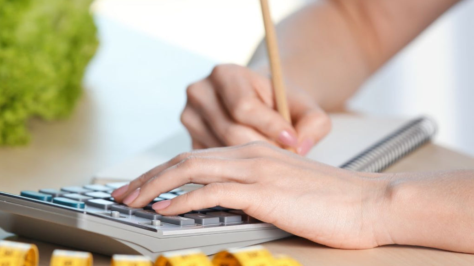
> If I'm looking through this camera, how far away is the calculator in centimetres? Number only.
54.9
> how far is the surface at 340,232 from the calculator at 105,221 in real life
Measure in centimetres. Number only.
12.7
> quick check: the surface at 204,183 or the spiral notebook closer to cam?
surface at 204,183
